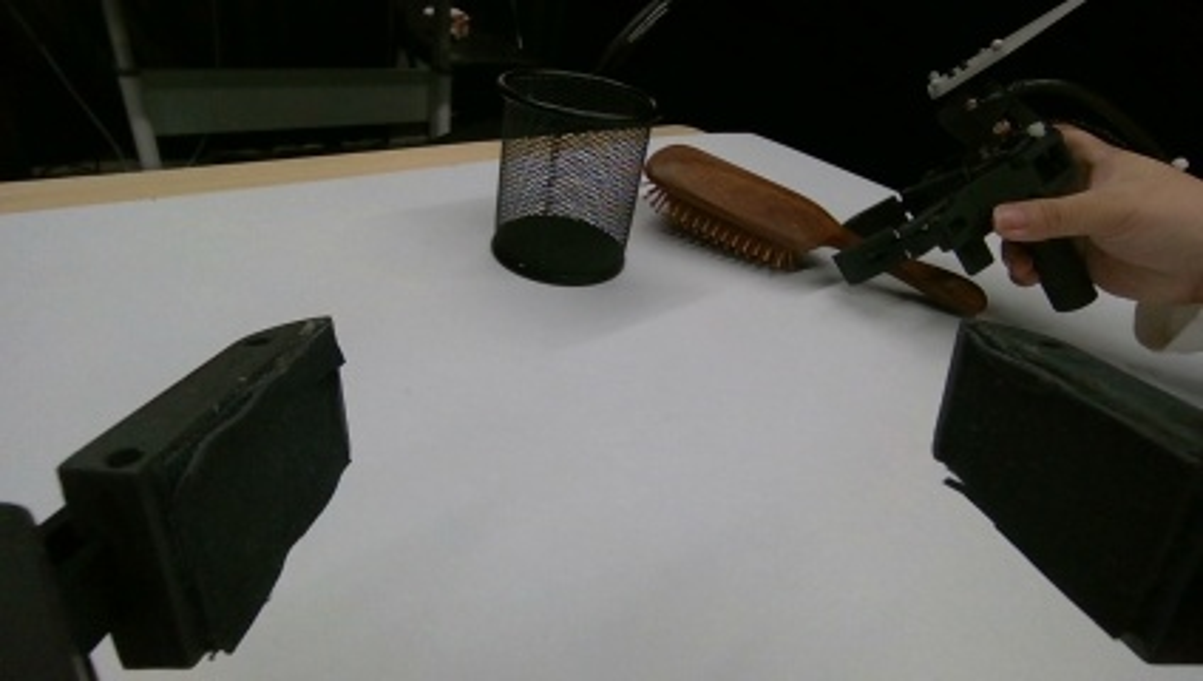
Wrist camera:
**Considering the location of the wooden hairbrush at (724, 205), what displacement along the camera's left/right, up/down and forward/back would the cup at (577, 120) need to reach it? (Unit: m) A rough figure will do. Use signs: + is right and up and forward. Format: JSON**
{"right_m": 0.09, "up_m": -0.02, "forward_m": 0.10}

**Can you tell me if the cup is narrow enough for a gripper that opens to 0.06 metres? Format: JSON**
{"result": false}

